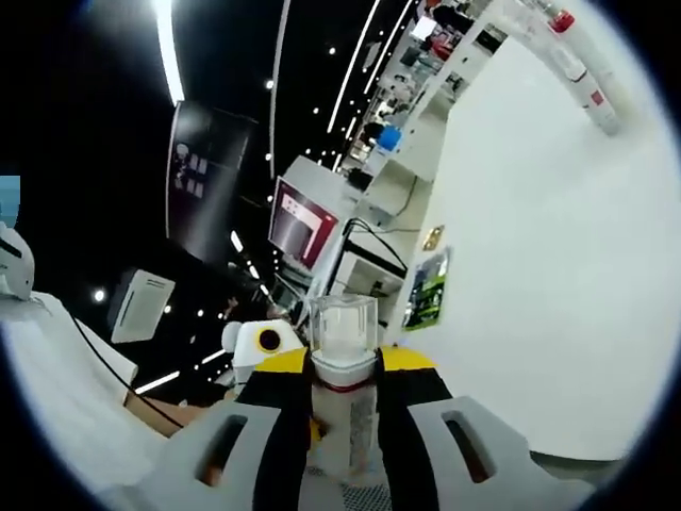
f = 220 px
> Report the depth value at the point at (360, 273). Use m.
2.149
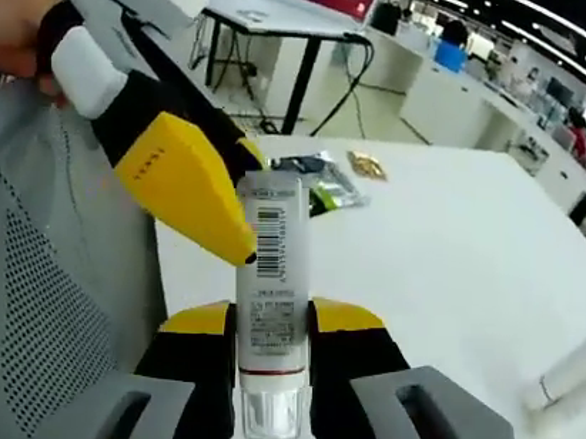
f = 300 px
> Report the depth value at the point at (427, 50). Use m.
2.656
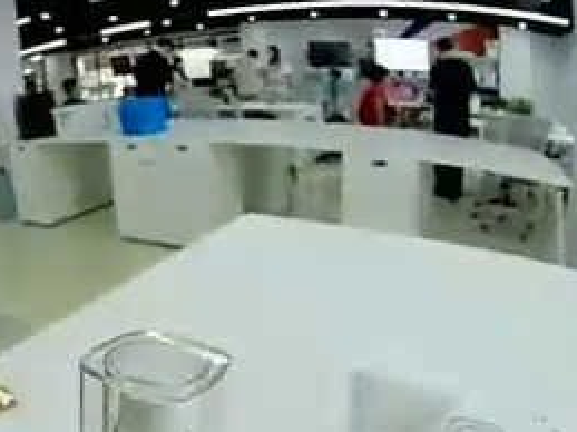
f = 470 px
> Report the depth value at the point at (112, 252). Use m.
2.965
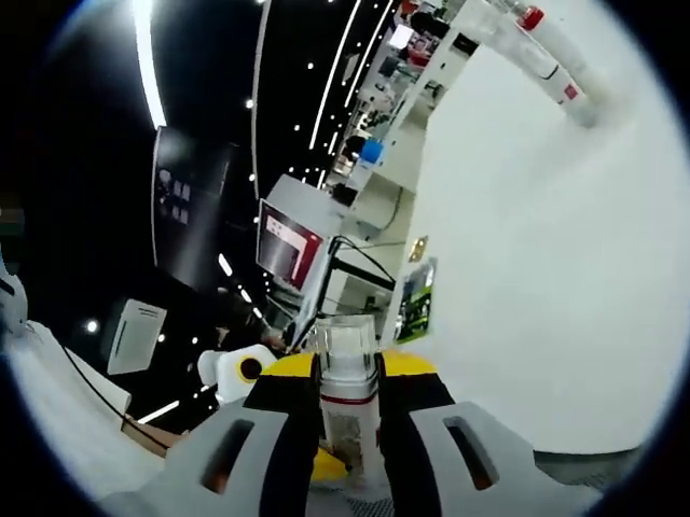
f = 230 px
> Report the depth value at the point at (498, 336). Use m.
0.196
